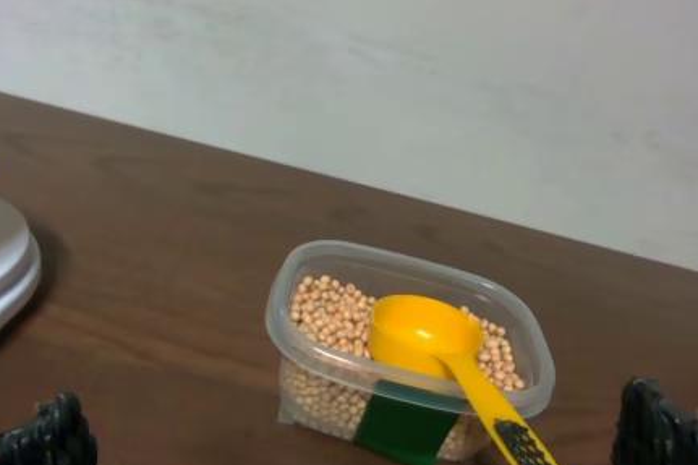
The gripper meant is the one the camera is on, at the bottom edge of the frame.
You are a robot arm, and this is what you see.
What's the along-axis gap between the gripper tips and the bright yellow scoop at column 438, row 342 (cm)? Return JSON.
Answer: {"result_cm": 17.3}
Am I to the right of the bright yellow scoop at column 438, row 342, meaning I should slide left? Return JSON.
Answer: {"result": false}
